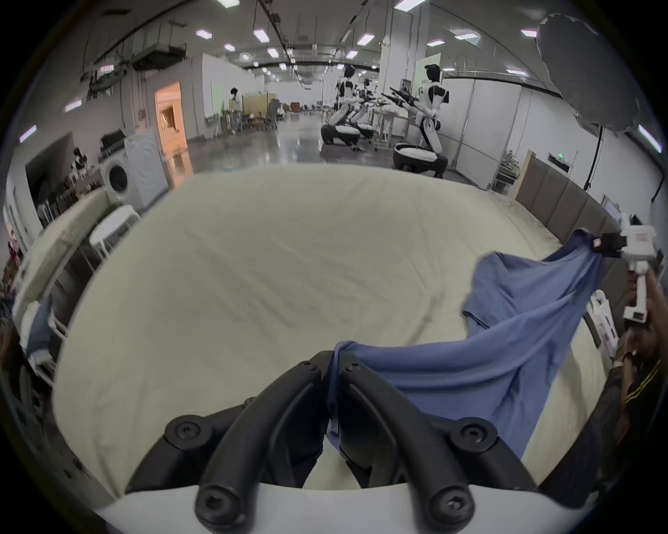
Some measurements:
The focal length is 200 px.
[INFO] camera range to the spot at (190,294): 0.30 m
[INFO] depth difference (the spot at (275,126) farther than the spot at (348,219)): 4.71 m
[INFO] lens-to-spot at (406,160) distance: 2.15 m
